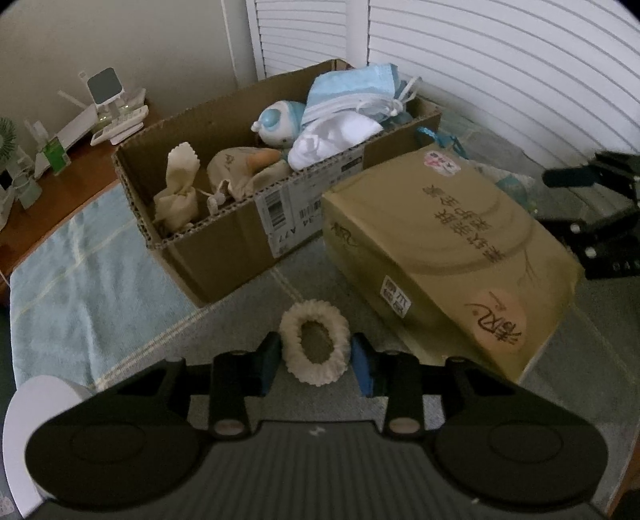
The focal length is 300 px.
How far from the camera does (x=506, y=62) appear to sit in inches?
8.67

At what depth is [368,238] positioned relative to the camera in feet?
0.44

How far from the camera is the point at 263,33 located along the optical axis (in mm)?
587

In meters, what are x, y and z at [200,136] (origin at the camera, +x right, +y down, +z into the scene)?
(-0.098, -0.111, 0.220)

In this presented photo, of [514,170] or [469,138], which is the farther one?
[469,138]

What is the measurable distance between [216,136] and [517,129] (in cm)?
33.1

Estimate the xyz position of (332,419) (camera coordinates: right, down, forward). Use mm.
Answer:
(9, 80, 143)

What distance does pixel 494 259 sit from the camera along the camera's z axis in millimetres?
119

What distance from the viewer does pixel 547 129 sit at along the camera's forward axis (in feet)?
0.75

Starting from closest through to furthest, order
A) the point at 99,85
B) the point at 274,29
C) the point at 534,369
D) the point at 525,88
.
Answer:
the point at 534,369, the point at 525,88, the point at 99,85, the point at 274,29

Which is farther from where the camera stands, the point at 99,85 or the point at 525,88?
the point at 99,85

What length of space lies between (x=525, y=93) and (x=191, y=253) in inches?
14.20

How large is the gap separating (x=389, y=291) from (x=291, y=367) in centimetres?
6.3

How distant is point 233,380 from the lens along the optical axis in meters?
0.08

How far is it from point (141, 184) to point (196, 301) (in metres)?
0.12

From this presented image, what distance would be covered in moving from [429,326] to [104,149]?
611 millimetres

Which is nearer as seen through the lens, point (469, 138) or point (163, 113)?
point (469, 138)

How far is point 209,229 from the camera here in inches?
5.28

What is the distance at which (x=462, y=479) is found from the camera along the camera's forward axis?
40 millimetres

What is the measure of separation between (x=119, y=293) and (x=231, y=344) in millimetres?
105

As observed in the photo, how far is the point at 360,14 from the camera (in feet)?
1.05

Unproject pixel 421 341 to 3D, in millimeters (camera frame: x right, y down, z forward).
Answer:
(52, 36, 138)

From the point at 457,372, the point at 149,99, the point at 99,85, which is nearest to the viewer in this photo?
the point at 457,372
